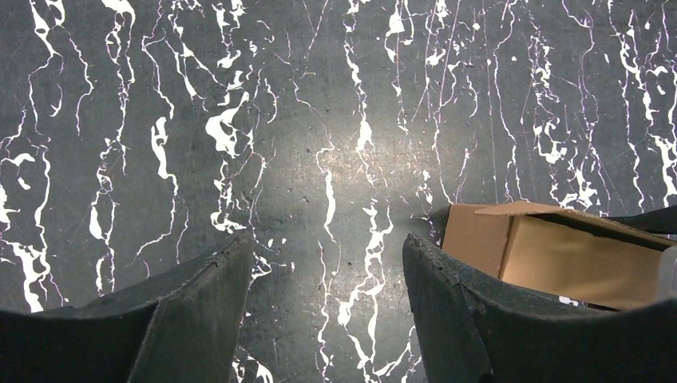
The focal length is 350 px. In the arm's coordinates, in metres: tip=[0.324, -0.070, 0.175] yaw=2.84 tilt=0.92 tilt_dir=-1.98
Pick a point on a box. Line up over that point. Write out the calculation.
Box: at (556, 250)
Spot straight below the gripper: (305, 221)
Error right in the picture: about 0.164 m
Error up in the picture: about -0.018 m
Picture right, in the arm's axes = (cos(yaw), sin(yaw)) = (cos(2.84), sin(2.84)) = (-0.955, 0.297)
Picture up, in the arm's axes = (-sin(yaw), cos(yaw)) = (-0.297, -0.955)
Move = error right * picture right + error up * picture up = 0.164 * (-0.955, 0.297) + (-0.018) * (-0.297, -0.955) = (-0.151, 0.066) m
Target = tip + move = (0.324, -0.070) + (-0.151, 0.066) = (0.173, -0.004) m
Length of the move = sqrt((-0.151)^2 + 0.066^2) = 0.165 m
Already lined up (within 0.02 m)? 0.165 >= 0.02, so no
